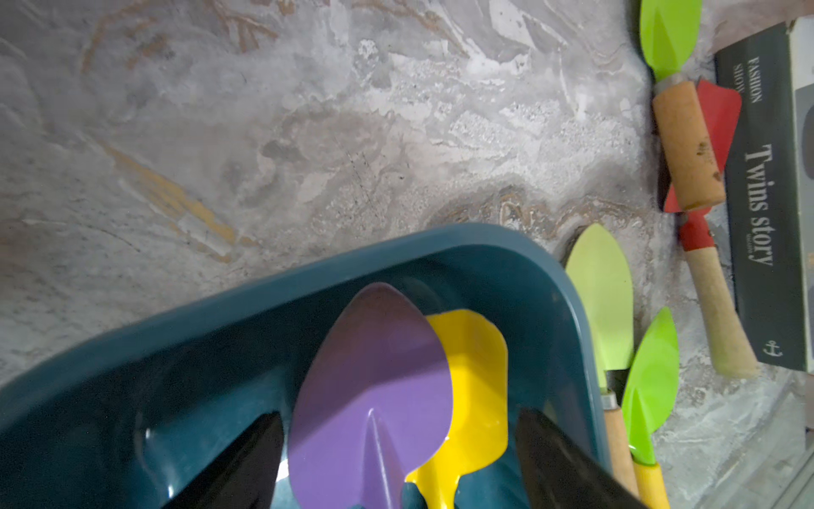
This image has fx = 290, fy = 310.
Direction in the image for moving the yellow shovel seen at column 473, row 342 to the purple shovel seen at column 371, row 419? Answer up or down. down
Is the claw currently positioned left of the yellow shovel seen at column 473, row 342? yes
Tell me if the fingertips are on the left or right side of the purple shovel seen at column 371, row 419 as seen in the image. right
